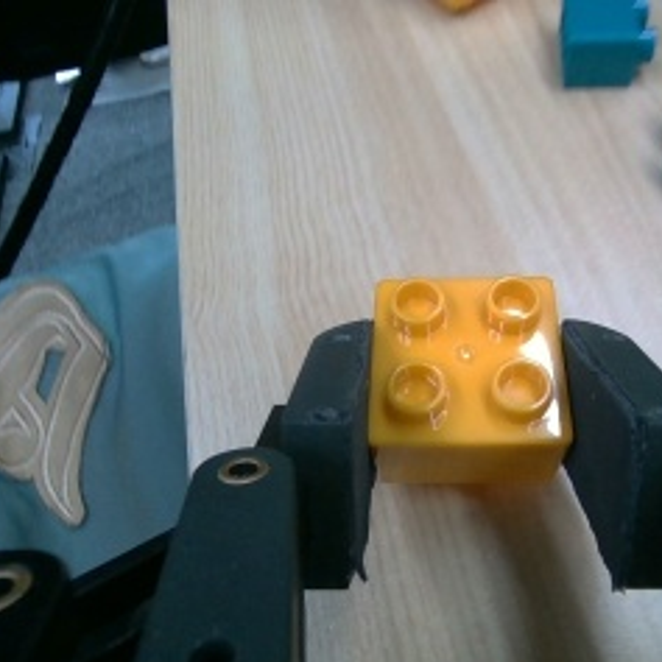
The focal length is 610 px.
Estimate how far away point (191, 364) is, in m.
0.138
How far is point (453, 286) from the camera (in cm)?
9.4
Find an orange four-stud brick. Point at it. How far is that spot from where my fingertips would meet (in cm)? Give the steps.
Where the fingertips would meet: pixel (464, 381), depth ≈ 11.2 cm
Orange four-stud brick: pixel (467, 378), depth ≈ 8.6 cm
Ahead = object depth − fingertip depth = 8.6 − 11.2 = -2.6 cm
Right of the fingertips ≈ -0.2 cm
Down from the fingertips ≈ -0.2 cm
Total distance = √(ahead² + right² + down²) = √((-2.6)² + (-0.2)² + (-0.2)²) = 2.6 cm
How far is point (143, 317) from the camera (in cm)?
22.2
